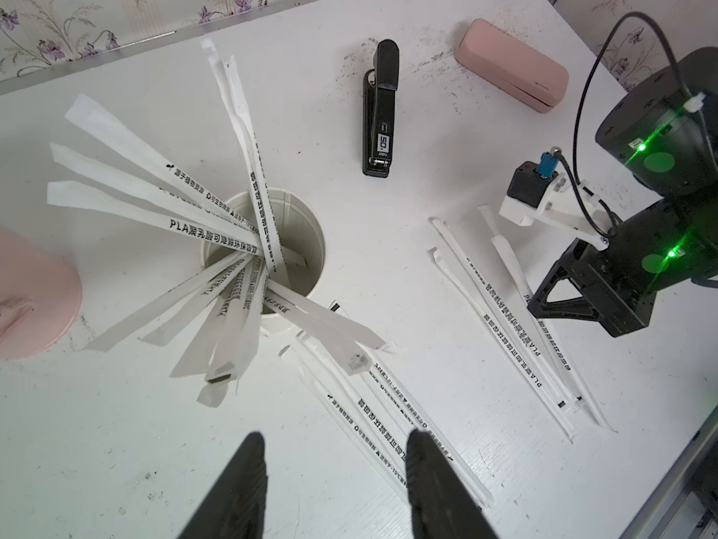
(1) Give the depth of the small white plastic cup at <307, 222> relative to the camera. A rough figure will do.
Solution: I'd say 29 cm.
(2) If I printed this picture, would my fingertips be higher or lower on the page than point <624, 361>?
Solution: The fingertips are lower in the picture.
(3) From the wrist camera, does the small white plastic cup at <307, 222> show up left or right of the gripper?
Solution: Left, as far as I can tell.
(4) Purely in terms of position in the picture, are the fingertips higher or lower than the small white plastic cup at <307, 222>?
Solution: The fingertips are lower in the picture.
